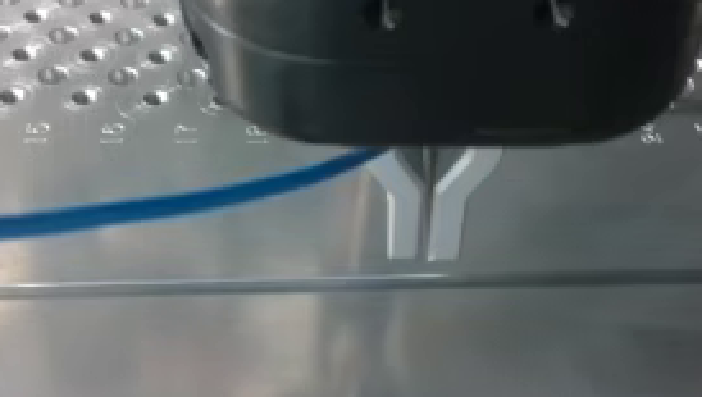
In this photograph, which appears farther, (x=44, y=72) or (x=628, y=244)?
(x=44, y=72)

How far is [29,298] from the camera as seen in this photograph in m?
0.181

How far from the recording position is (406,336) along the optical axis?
18.2cm

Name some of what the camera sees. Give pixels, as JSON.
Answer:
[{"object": "thin blue cable", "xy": [70, 218]}]

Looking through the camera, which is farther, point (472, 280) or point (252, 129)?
point (252, 129)

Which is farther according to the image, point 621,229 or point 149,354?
point 621,229

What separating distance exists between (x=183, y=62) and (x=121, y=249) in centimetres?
7.6

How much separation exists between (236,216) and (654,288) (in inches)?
4.29

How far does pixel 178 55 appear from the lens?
0.246 meters

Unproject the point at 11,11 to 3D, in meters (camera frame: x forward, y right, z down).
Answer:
(0.254, -0.109, -0.060)

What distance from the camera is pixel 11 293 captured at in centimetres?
18.1

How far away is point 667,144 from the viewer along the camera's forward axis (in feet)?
0.778

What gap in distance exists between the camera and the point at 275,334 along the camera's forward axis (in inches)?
7.05

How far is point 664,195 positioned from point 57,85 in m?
0.179

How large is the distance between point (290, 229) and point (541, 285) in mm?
66

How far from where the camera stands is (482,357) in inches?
7.07

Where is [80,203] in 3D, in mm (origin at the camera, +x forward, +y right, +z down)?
(202, -69, 1)

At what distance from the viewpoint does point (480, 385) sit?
17.4cm
